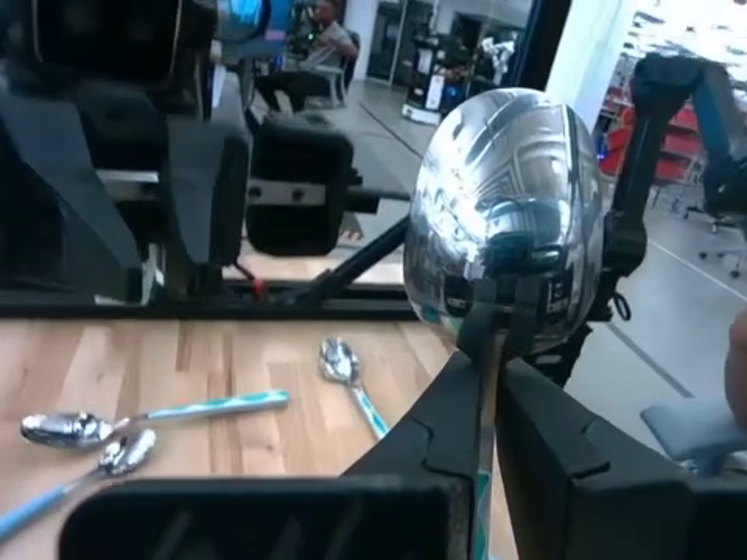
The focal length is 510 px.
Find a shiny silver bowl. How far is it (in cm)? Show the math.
Pixel: (506, 203)
Edge pixels: (411, 206), (602, 228)
Size in the image = √((602 - 411)² + (228 - 206)²) = 192 px
Actual size ≈ 3.7 cm
Distance = focal length × actual size / size in the image = 510 × 3.7 / 192 = 9.8 cm
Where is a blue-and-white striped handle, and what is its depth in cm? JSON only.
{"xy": [271, 399], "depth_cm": 47.7}
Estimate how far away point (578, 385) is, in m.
2.172
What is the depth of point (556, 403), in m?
0.079
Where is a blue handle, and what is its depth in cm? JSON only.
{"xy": [2, 528], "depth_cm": 31.5}
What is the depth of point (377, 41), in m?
4.752
